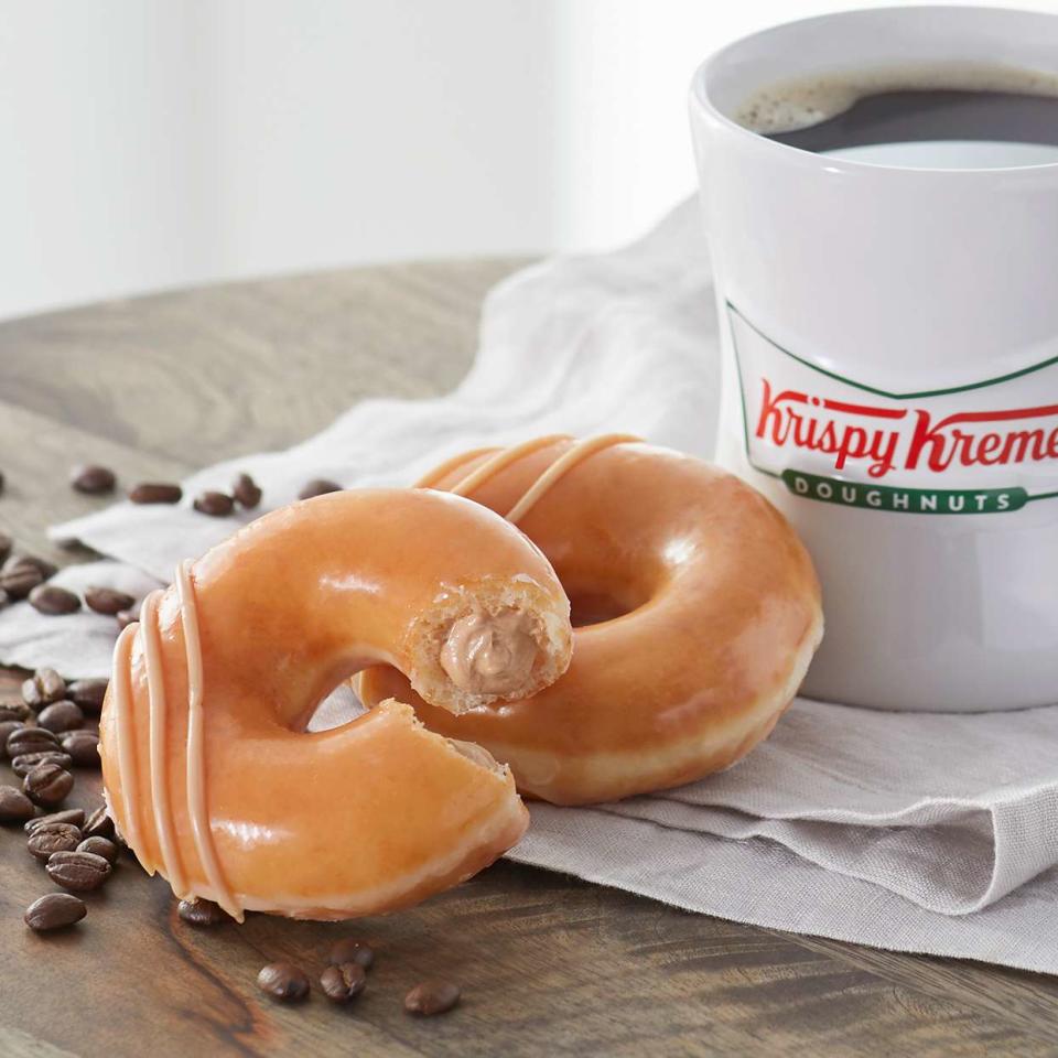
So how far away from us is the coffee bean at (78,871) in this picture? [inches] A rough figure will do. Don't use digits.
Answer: Nineteen inches
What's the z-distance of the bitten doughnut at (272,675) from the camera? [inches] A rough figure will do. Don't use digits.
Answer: Nineteen inches
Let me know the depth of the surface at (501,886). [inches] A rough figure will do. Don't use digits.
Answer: Nineteen inches
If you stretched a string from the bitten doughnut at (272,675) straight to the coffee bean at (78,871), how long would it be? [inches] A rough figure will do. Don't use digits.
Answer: Two inches
